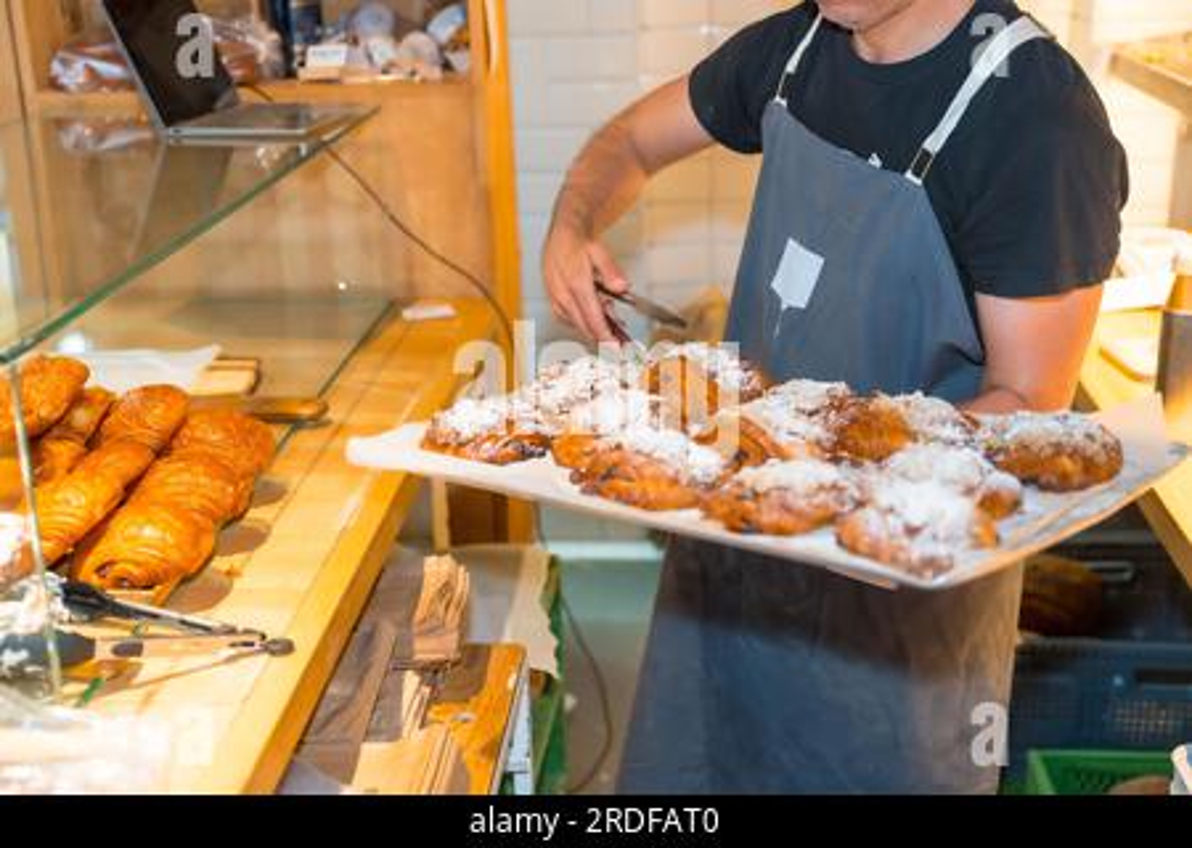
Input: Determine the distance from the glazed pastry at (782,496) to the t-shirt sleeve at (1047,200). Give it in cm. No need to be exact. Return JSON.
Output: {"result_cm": 45}
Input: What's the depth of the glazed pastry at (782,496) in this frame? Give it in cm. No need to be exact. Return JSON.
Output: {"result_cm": 203}
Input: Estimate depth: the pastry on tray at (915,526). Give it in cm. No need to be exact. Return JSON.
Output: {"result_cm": 196}
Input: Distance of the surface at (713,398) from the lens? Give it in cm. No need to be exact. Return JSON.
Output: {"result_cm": 227}
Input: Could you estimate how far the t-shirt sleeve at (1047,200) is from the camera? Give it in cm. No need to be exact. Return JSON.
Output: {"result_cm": 224}
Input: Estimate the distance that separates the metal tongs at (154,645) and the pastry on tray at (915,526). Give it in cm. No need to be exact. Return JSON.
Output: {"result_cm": 73}
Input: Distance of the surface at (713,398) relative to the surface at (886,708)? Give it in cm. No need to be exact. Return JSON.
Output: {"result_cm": 47}
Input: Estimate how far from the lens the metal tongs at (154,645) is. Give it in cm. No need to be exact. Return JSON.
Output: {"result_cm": 216}
